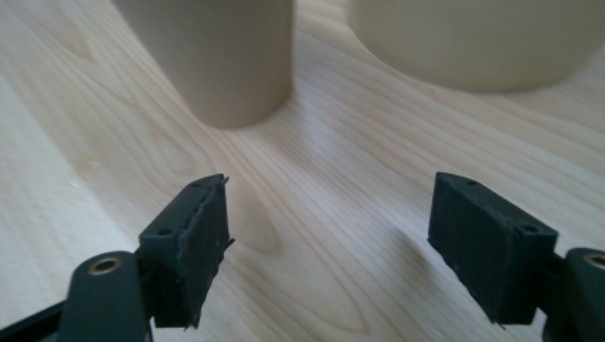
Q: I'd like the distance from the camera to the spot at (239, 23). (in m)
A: 0.094 metres
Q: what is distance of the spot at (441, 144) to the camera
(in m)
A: 0.131 metres
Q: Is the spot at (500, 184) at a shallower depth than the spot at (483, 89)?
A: yep
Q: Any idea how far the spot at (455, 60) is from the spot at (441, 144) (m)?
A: 0.037 metres
